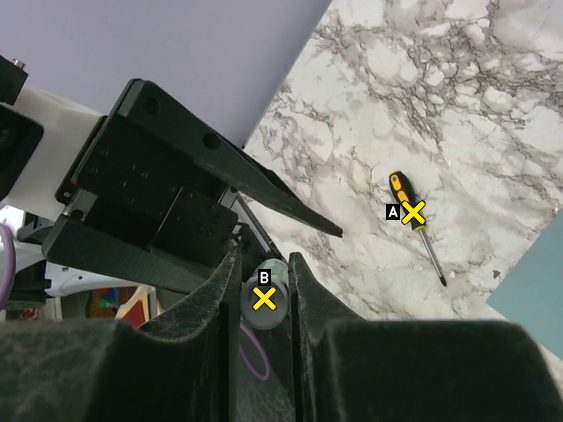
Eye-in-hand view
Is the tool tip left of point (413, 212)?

yes

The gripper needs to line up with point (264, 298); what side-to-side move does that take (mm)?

left by 2 millimetres

